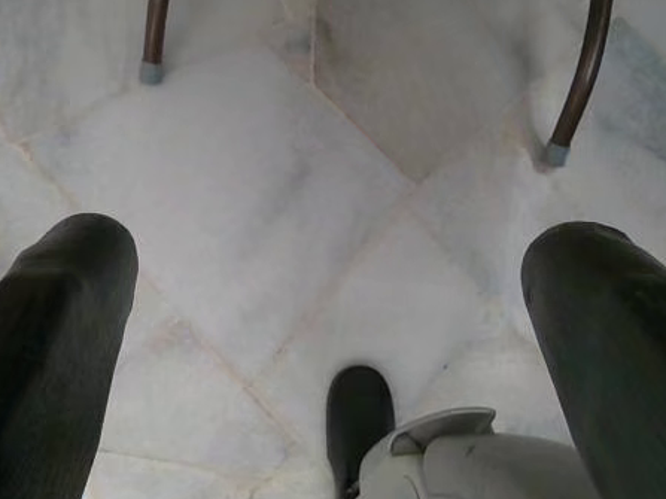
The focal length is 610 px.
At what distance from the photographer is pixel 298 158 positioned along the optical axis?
2.179 feet

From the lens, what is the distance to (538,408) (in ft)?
2.127

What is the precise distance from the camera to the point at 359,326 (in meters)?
0.644

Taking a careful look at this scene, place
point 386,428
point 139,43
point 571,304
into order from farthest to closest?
point 139,43, point 386,428, point 571,304

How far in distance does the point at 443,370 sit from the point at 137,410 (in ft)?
1.038

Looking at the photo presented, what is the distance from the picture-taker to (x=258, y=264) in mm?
645

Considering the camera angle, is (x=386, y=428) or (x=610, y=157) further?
(x=610, y=157)

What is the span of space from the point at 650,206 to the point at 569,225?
66.8 cm

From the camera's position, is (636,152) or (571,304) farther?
(636,152)

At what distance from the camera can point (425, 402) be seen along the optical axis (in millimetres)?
639

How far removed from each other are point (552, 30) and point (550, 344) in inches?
27.86

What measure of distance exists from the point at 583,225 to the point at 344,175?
0.571 m

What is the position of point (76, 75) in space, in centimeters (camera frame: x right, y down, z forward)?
(-29.1, -19.7, 66.0)

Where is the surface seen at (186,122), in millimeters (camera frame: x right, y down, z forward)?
(-163, -141, 661)

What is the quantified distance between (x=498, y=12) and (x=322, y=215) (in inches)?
12.64

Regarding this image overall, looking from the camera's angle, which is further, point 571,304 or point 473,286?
point 473,286

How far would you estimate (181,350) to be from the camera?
24.68 inches

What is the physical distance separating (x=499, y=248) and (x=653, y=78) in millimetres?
278

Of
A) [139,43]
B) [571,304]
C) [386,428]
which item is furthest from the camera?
[139,43]

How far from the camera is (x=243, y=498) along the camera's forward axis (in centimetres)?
61.2

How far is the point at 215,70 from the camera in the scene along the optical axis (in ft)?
2.206

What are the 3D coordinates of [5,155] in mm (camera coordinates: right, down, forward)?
(-363, -103, 642)

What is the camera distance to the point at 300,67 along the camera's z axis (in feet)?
2.233
